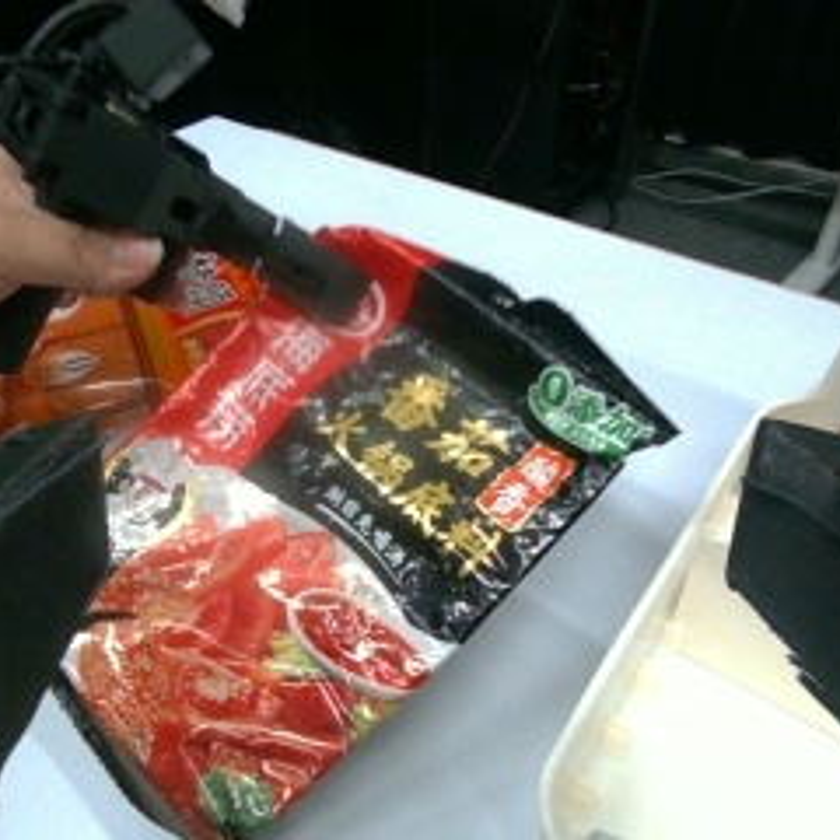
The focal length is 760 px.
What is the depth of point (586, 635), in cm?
29.3
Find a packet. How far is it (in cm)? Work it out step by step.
Position in the image: (376, 456)
Endpoints: (93, 738), (528, 302)
Size in the image = √((528 − 93)² + (738 − 302)²) = 616 px
Physical size ≈ 19.9 cm
Depth = focal length × physical size / size in the image = 760 × 19.9 / 616 = 24.6 cm
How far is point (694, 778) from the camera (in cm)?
24.4
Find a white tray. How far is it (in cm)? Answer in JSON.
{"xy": [701, 754], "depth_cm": 25.1}
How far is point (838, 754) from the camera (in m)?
0.250
